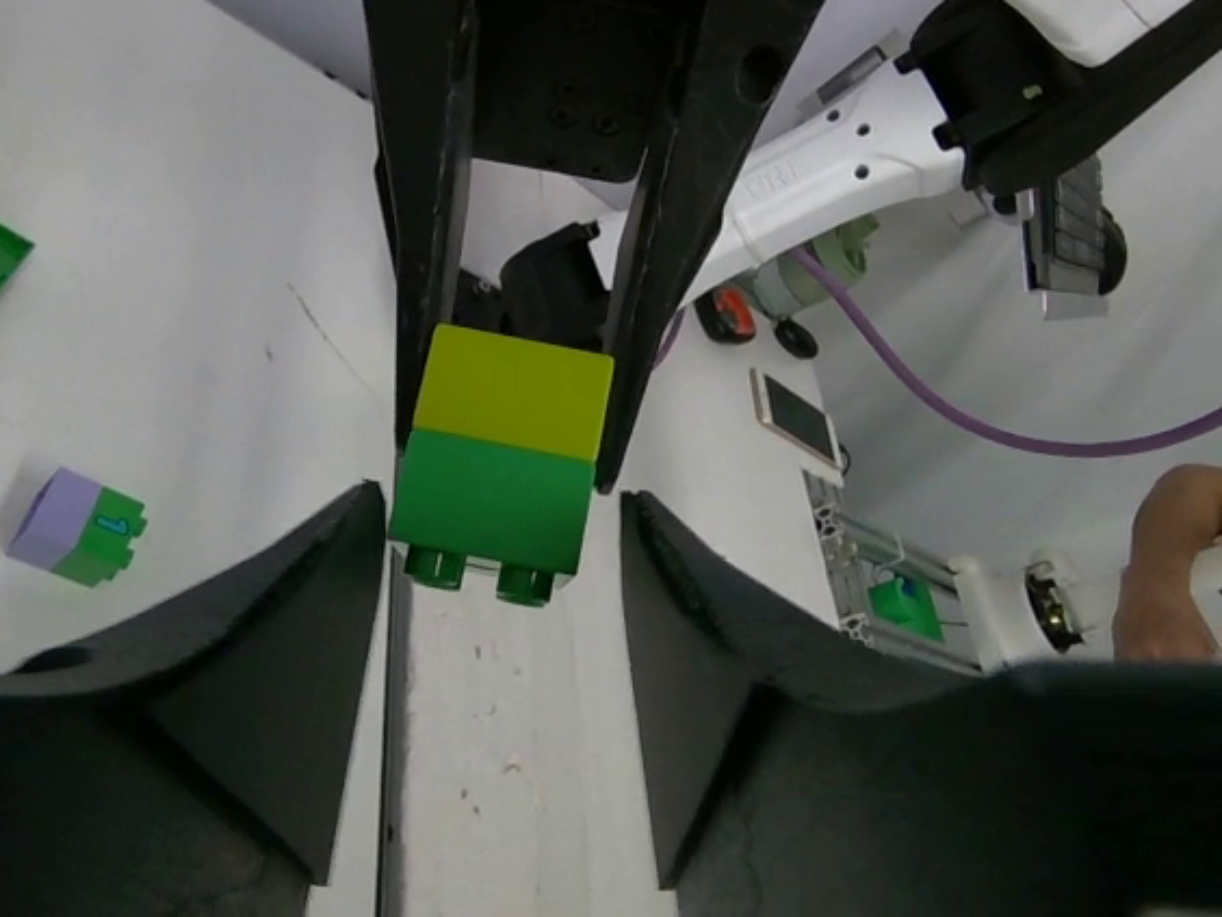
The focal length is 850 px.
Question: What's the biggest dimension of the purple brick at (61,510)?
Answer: Roughly 0.04m at its longest.

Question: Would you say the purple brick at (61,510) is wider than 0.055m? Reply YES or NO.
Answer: NO

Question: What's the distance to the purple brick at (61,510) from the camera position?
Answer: Looks like 0.35m.

